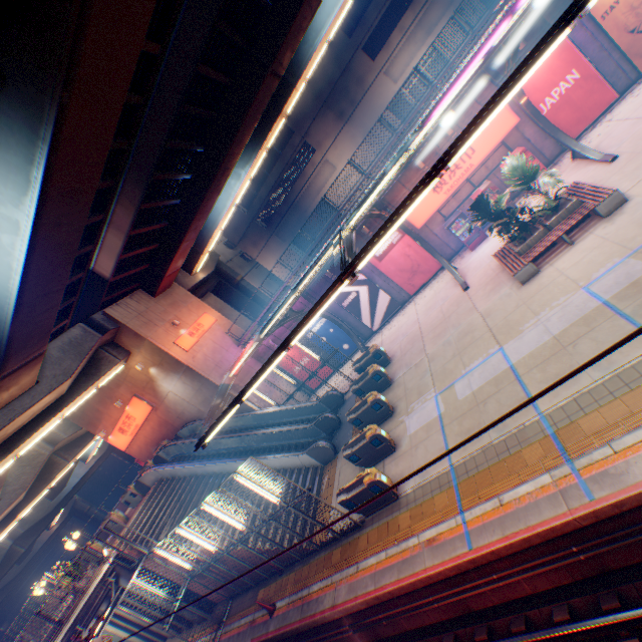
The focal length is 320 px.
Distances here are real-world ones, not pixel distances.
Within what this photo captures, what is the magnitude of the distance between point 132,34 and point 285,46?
10146 millimetres

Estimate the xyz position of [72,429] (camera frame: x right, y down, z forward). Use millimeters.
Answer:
(-20992, 9202, 27141)

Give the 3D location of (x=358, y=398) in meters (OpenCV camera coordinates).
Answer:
(2.15, 4.44, 18.31)

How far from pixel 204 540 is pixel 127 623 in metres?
12.7

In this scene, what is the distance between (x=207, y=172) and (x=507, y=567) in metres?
21.0

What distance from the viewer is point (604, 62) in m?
14.2

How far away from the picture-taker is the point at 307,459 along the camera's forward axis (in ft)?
55.0

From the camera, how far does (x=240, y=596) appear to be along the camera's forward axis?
15.8 meters

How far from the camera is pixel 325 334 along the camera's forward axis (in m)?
23.0

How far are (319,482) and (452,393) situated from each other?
8305mm

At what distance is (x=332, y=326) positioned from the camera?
22.6 m

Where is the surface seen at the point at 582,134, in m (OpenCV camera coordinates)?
(12.54, -8.93, 15.41)

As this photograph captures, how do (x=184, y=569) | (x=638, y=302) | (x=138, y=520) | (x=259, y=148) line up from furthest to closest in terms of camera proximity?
(x=259, y=148)
(x=138, y=520)
(x=184, y=569)
(x=638, y=302)

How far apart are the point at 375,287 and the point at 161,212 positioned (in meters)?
13.8

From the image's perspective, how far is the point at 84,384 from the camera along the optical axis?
58.9 feet

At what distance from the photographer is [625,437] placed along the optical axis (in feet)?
21.7

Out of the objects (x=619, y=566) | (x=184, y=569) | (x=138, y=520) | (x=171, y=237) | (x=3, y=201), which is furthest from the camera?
(x=171, y=237)

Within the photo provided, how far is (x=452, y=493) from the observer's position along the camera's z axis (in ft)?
30.4

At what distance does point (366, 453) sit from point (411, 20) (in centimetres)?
3789

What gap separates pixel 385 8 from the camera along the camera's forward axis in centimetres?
2972

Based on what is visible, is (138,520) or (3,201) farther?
(138,520)

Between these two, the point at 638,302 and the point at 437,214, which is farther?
the point at 437,214

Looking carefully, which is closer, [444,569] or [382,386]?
[444,569]
